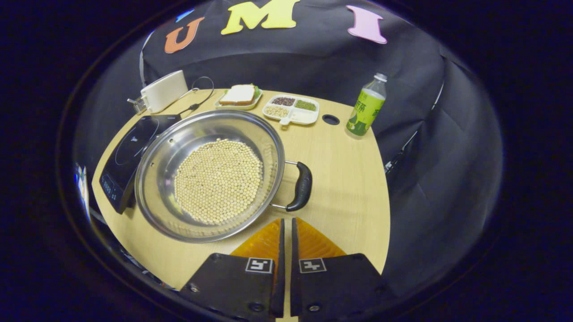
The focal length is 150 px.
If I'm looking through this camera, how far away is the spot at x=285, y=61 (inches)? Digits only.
18.8
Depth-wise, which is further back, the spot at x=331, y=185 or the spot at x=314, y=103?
spot at x=314, y=103
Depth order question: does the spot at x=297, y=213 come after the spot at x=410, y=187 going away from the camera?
No.
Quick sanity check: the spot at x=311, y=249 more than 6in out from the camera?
No.
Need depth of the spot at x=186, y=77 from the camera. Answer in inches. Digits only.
21.1
